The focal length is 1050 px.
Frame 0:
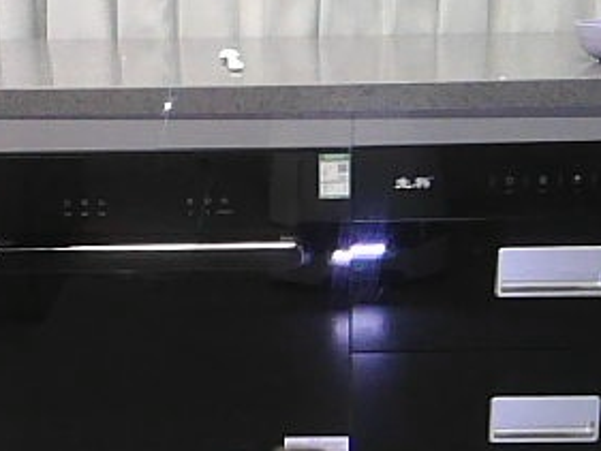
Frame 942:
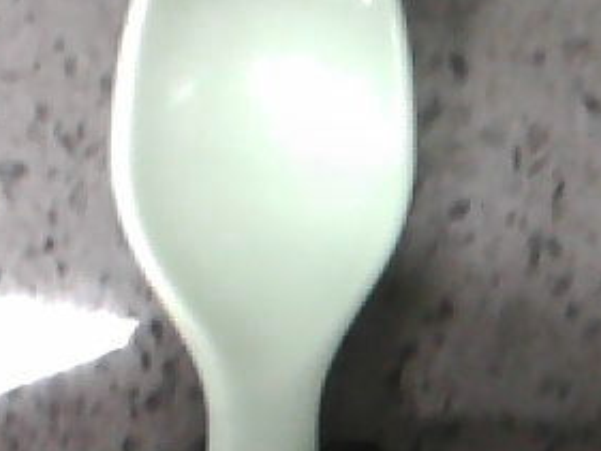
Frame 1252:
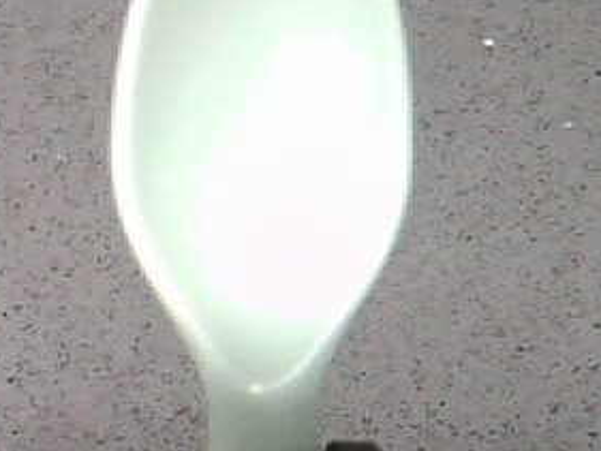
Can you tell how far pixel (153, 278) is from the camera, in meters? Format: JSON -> {"result_m": 0.14}
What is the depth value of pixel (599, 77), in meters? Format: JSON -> {"result_m": 0.47}
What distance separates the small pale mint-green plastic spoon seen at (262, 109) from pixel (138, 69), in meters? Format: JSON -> {"result_m": 0.02}
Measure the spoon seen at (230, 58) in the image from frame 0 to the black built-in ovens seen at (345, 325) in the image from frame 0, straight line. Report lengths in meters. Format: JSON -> {"result_m": 0.46}
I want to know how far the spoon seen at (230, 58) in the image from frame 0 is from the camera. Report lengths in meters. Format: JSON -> {"result_m": 1.65}
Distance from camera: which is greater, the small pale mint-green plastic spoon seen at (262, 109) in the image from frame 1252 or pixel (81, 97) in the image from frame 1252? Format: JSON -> {"result": "pixel (81, 97) in the image from frame 1252"}
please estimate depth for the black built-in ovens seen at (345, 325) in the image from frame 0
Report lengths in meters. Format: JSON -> {"result_m": 1.55}
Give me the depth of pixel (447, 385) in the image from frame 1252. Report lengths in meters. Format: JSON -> {"result_m": 0.40}
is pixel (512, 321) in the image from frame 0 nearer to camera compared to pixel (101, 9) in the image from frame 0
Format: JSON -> {"result": true}
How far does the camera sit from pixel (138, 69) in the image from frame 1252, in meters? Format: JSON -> {"result_m": 0.14}
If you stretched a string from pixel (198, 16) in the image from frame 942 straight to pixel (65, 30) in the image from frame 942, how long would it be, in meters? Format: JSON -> {"result_m": 0.02}
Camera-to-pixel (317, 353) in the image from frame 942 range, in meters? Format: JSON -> {"result_m": 0.12}
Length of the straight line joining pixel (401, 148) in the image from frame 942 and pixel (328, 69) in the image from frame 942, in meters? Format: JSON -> {"result_m": 0.01}
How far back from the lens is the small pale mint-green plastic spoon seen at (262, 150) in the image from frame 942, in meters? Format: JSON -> {"result_m": 0.11}
